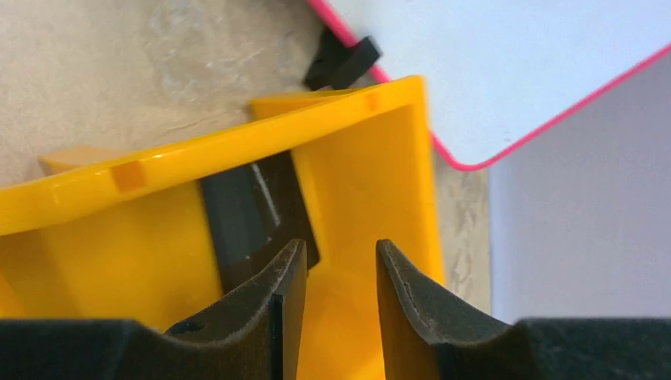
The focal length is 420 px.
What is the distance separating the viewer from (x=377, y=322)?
0.644 ft

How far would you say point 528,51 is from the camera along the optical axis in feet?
0.764

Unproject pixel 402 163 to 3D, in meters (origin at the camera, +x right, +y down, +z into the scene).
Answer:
(0.030, -0.012, 0.183)

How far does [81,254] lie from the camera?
16.0cm

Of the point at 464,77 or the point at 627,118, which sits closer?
the point at 464,77

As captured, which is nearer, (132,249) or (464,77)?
(132,249)

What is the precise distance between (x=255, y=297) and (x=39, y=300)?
11.1cm

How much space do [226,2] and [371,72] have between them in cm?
7.9

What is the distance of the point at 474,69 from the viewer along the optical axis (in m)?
0.235

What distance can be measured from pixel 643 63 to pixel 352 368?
25.3 centimetres

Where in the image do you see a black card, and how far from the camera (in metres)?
(242, 218), 0.206 metres

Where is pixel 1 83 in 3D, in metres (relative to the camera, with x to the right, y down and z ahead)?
(-0.111, -0.035, 0.141)

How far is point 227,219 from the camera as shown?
7.90 inches

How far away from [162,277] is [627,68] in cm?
29.0

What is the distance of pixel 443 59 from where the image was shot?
8.93 inches

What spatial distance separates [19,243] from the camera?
0.146 m

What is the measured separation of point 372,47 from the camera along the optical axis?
207 mm

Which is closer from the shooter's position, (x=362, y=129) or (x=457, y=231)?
(x=362, y=129)
